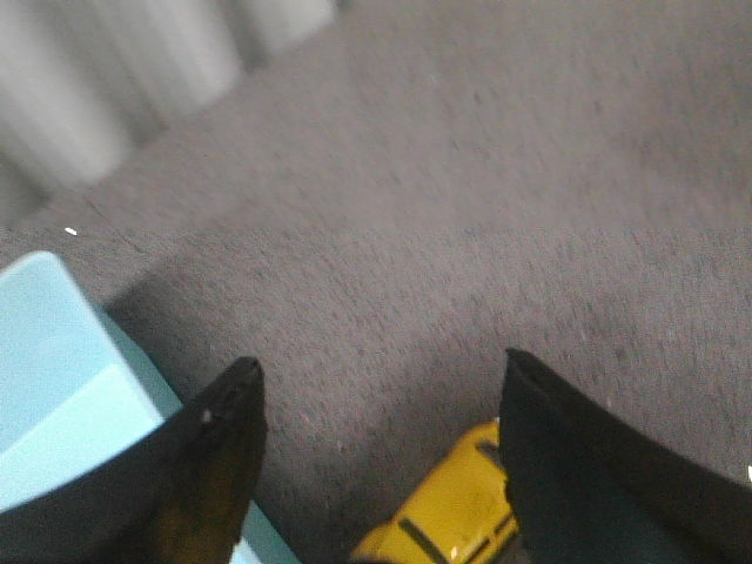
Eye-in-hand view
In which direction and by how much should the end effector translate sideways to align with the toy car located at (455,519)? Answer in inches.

About 1.3 in to the right.

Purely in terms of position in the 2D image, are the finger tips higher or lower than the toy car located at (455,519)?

In the 2D image, the finger tips appear higher than the toy car located at (455,519).

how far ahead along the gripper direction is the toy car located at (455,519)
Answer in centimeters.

9.0 cm in the pointing direction.

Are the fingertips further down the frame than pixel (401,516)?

No.

